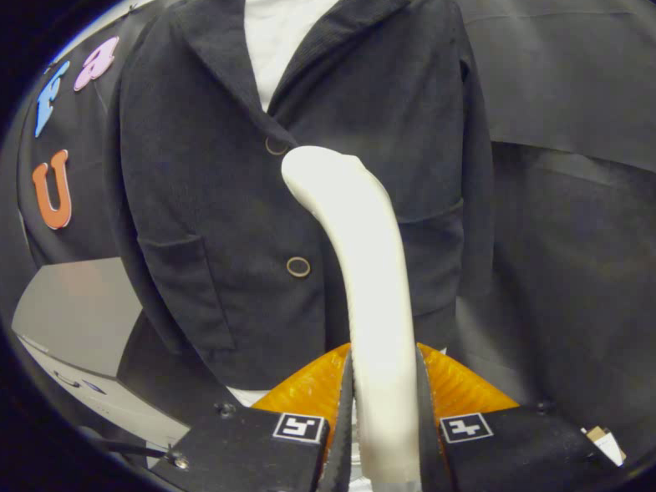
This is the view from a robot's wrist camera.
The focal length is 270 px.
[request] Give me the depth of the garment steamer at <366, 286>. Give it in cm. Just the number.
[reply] 12.1
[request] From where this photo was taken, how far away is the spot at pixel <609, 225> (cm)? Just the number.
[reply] 24.8
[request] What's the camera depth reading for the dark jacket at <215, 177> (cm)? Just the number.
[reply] 20.9
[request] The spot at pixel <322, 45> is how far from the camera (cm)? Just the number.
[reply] 16.4
